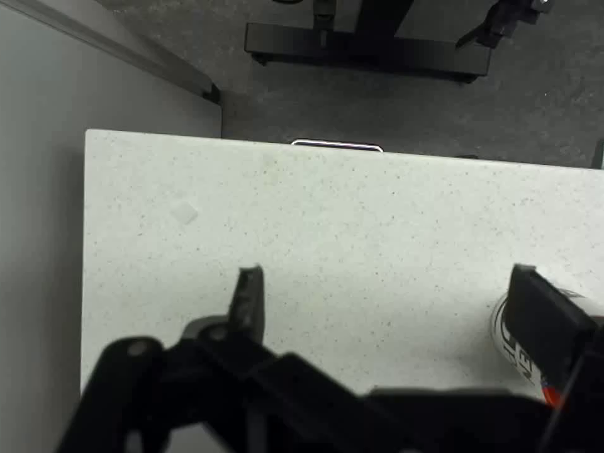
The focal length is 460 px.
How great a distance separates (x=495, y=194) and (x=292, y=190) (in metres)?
0.17

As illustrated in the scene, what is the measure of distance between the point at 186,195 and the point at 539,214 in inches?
12.01

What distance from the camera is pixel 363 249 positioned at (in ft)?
1.33

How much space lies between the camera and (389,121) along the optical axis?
120.9cm

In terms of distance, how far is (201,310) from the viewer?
0.42 m

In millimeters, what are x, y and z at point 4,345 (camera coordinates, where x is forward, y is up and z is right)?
(429, -112, -279)

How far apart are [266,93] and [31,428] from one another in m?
0.95

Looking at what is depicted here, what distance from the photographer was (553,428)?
7.6cm

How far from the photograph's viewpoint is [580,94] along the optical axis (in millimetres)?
1178

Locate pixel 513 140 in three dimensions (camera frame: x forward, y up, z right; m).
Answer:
(1.200, 0.222, 0.545)

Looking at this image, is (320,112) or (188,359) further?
(320,112)

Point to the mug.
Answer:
[509,340]

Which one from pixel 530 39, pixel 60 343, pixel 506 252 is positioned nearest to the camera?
pixel 506 252

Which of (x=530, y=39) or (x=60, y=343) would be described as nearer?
(x=60, y=343)

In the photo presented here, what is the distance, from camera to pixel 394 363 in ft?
1.38

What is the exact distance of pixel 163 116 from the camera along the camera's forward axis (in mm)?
825

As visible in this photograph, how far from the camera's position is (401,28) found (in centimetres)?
117.7

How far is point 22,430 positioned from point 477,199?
48.5 cm
